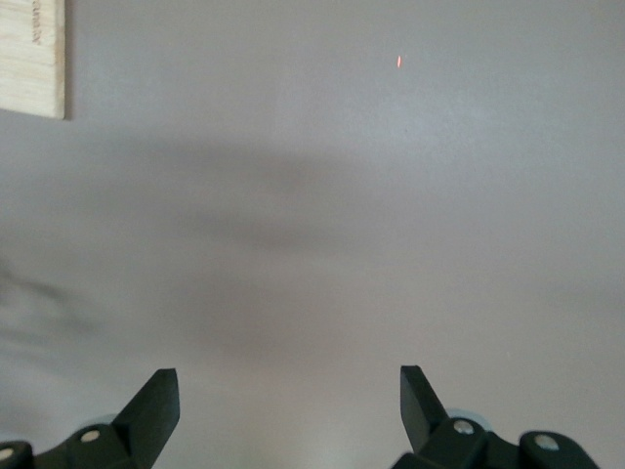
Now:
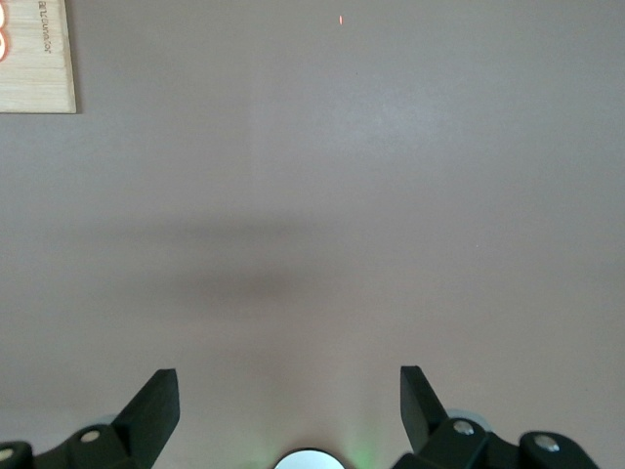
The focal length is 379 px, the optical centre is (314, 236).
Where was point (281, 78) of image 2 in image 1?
[311, 121]
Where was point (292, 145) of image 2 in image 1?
[311, 202]
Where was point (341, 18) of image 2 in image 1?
[398, 60]
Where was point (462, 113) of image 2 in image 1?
[524, 202]
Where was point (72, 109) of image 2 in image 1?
[59, 115]
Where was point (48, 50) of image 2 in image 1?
[37, 41]
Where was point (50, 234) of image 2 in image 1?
[19, 250]
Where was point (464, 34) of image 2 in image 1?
[548, 107]
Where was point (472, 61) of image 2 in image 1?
[551, 141]
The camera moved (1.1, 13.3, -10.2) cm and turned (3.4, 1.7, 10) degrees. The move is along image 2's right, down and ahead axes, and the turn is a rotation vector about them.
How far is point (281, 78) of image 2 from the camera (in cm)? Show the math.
In image 1: (311, 121)
Lens distortion: small
Corrected for the turn = (311, 121) rotated by (-3.4, -1.7, -10) degrees = (282, 148)
Parallax in y = 148 - 78 = 70 px
Pixels from centre = 148 - 236 = -88 px
Depth = (focal length * move down - pixels from centre * move ahead) / parallax = (379 * 13.3 - (-88) * (-10.2)) / 70 = (5040.7 - 897.6) / 70 = 4143.1 / 70 = 59.2 cm
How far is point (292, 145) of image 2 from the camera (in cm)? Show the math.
In image 1: (311, 202)
Lens distortion: small
Corrected for the turn = (311, 202) rotated by (-3.4, -1.7, -10) degrees = (296, 226)
Parallax in y = 226 - 145 = 81 px
Pixels from centre = 226 - 236 = -10 px
Depth = (focal length * move down - pixels from centre * move ahead) / parallax = (379 * 13.3 - (-10) * (-10.2)) / 81 = (5040.7 - 102) / 81 = 4938.7 / 81 = 61.0 cm
